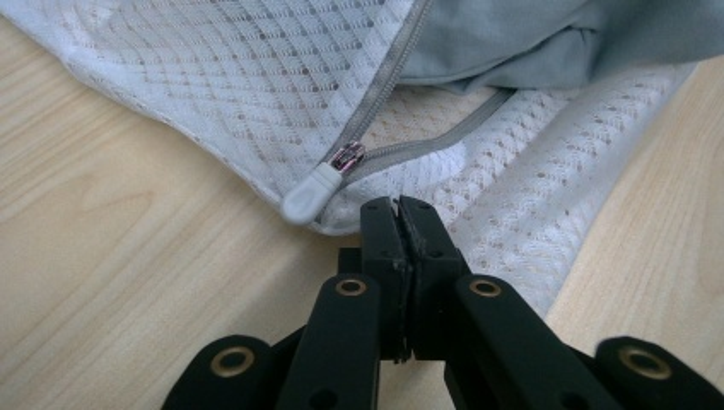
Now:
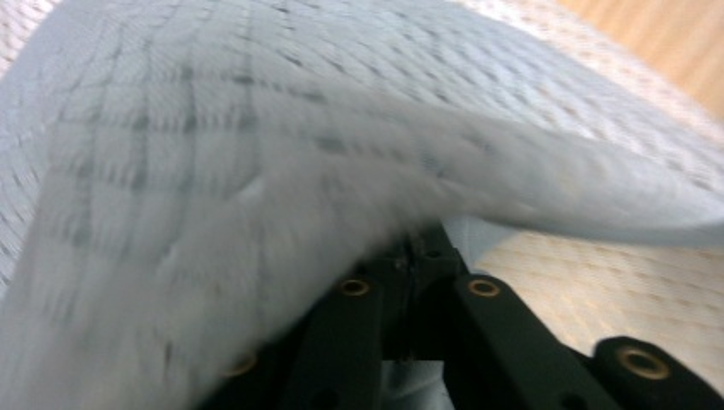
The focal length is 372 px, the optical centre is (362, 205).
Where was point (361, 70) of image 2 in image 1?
out of view
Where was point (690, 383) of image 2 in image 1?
on the gripper
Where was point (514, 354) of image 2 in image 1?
on the gripper
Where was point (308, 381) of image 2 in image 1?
on the gripper
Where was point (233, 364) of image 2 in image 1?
on the gripper
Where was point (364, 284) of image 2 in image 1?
on the gripper
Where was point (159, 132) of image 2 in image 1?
out of view
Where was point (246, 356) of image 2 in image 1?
on the gripper
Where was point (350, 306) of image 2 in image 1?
on the gripper
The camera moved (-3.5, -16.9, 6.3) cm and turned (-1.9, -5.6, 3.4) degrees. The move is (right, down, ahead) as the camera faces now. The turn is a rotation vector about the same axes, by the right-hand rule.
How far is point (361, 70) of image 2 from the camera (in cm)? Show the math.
Match in image 1: out of view, so can't triangulate
Estimated depth: about 16.8 cm
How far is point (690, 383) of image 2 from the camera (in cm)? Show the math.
Match in image 1: it moves with the camera, so can't triangulate
Estimated depth: about 5.4 cm
